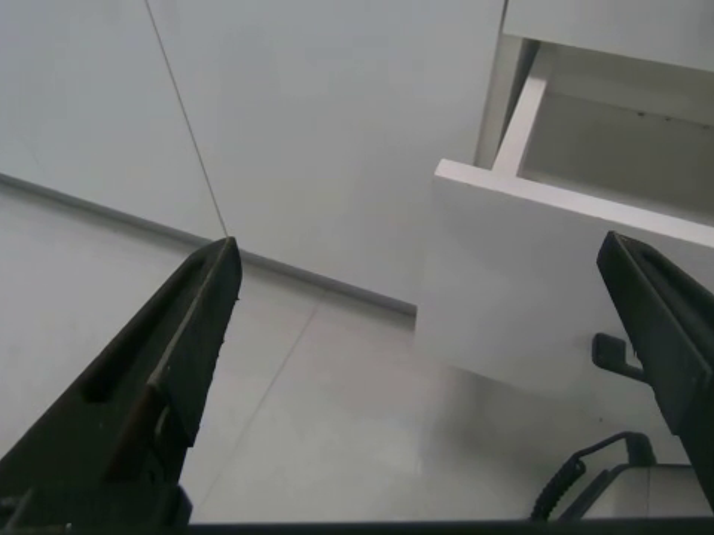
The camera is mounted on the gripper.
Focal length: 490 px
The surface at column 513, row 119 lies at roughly 38.8 cm from the camera.
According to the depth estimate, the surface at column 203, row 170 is 69.0 cm from the camera.
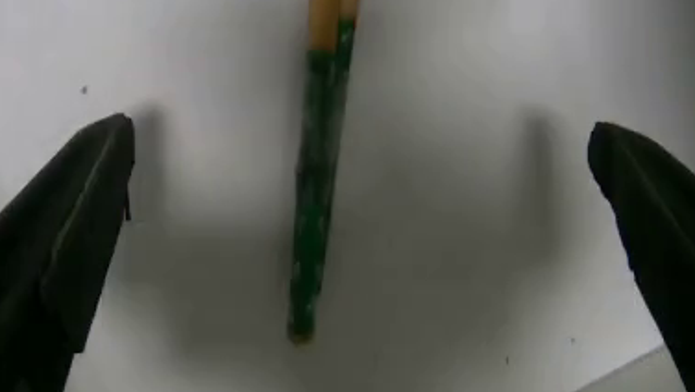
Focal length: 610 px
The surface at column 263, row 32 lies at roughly 14.2 cm from the camera.
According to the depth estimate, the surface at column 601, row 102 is 17.0 cm from the camera.
